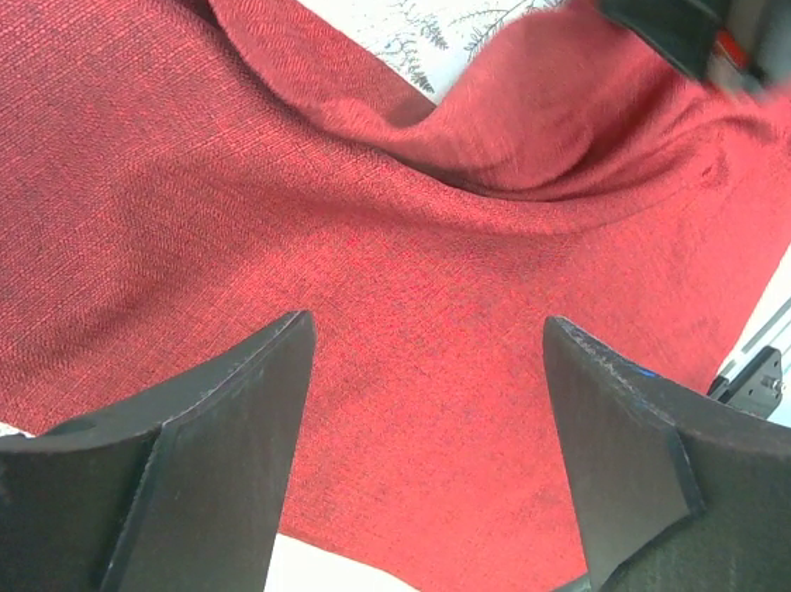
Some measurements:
Does the red cloth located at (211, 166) lie left or right of the jaws? Answer: Left.
How far must I push the gripper forward so the fingertips line up with the red cloth? Answer: 6.4 cm.
